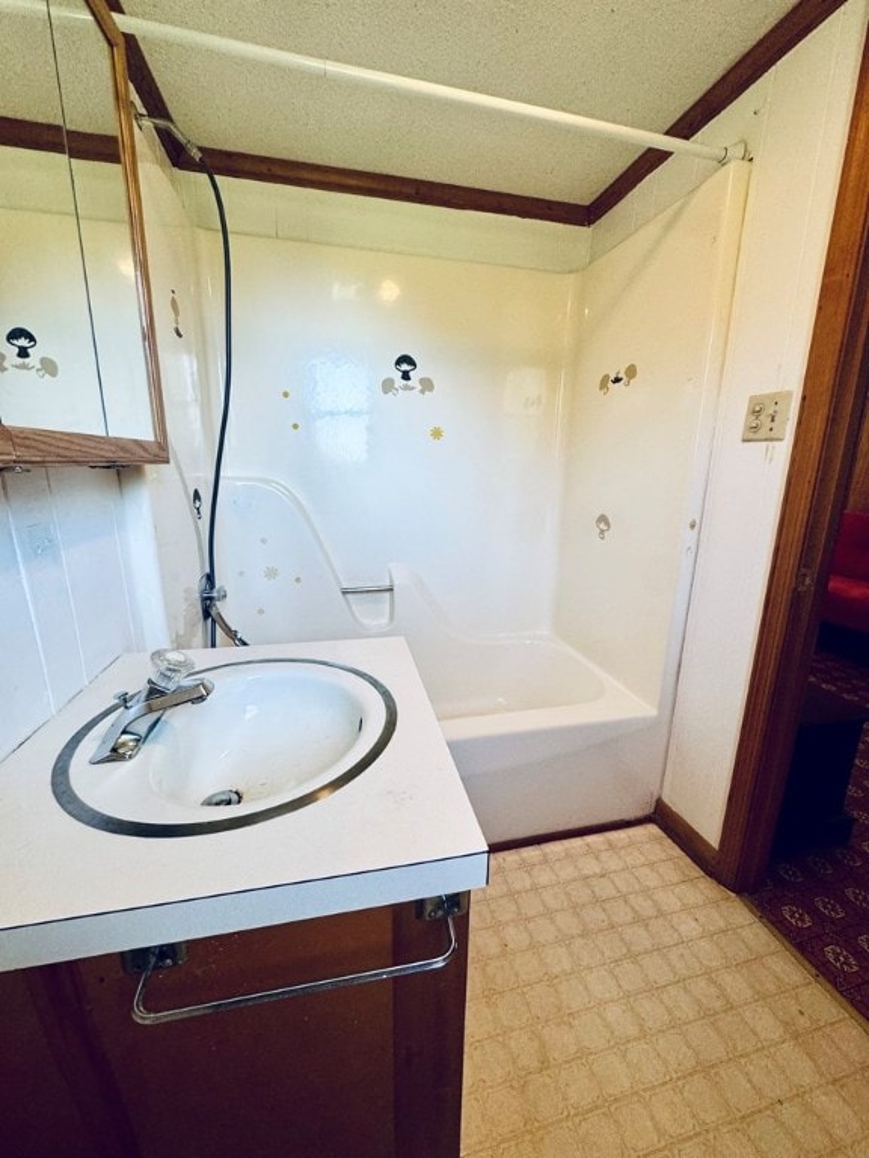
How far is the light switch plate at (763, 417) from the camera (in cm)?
121.4
